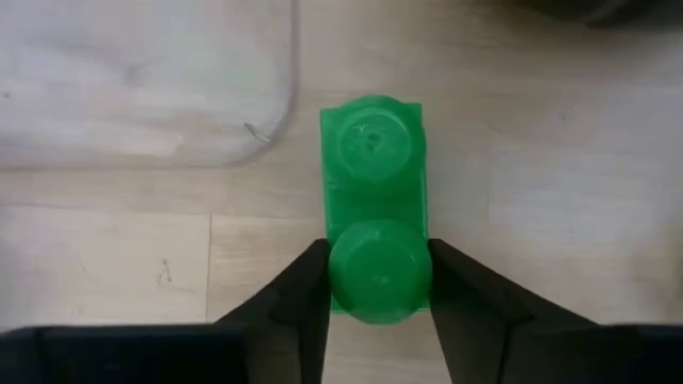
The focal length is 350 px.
What's farther from the viewpoint: the green two-stud building block @ <372, 203> or point <180, 291>? point <180, 291>
What's the distance from my viewpoint to point <493, 78>? 11.7 centimetres
What's the camera depth reading for point <256, 252>? 12.1 centimetres
How far is point <287, 226> from where the picture was taken? 12.1 centimetres
For the log: distance between the green two-stud building block @ <372, 203> and point <235, 75>? 7.1 centimetres
Please tell me the depth of point <632, 225> as seen from the camera. 11.2 centimetres
How much distance separates the camera from point <235, 75>? 12.4 centimetres
